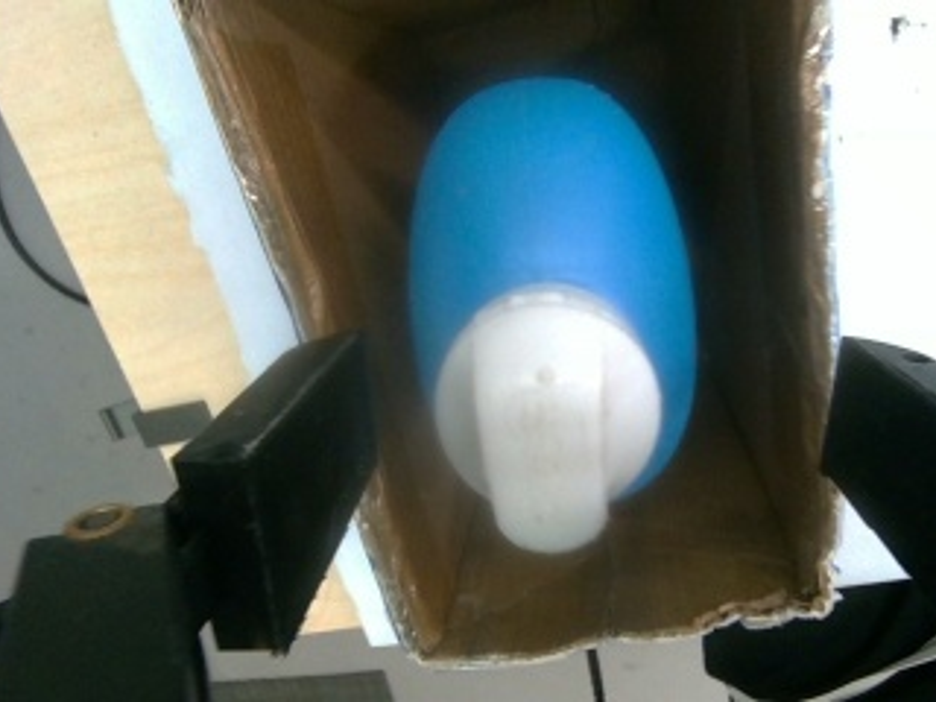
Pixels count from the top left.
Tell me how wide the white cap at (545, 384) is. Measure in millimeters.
31 millimeters
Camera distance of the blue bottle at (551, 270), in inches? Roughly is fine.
4 inches
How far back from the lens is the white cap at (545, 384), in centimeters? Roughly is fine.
8 centimeters
